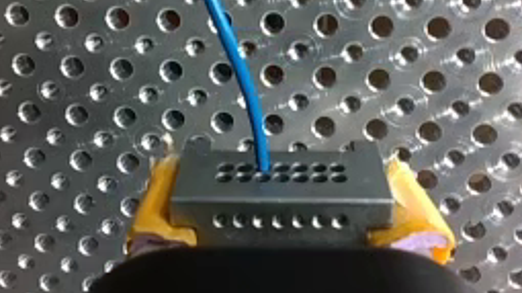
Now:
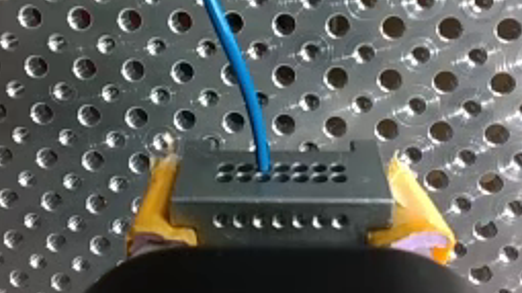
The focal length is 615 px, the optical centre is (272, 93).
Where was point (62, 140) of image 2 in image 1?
[50, 139]
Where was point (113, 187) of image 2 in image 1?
[102, 187]
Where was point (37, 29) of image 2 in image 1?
[25, 27]
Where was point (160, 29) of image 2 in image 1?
[149, 28]
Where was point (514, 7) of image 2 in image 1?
[502, 6]
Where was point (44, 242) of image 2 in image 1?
[32, 243]
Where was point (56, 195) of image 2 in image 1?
[44, 195]
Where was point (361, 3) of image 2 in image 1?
[349, 2]
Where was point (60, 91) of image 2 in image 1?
[48, 89]
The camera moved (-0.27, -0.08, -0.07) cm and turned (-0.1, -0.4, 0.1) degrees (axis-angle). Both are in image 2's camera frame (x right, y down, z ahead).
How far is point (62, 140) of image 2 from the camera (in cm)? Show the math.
Same point in image 1: (50, 139)
Lens distortion: small
Corrected for the turn = (50, 139) rotated by (0.1, 0.4, -0.1) degrees = (55, 138)
Disparity in x = 55 - 62 = -7 px, too small to triangulate
Depth ≈ 25.8 cm
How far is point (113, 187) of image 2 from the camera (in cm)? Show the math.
Same point in image 1: (102, 187)
Lens distortion: small
Corrected for the turn = (102, 187) rotated by (0.1, 0.4, -0.1) degrees = (107, 186)
Disparity in x = 107 - 113 = -6 px, too small to triangulate
Depth ≈ 26.2 cm
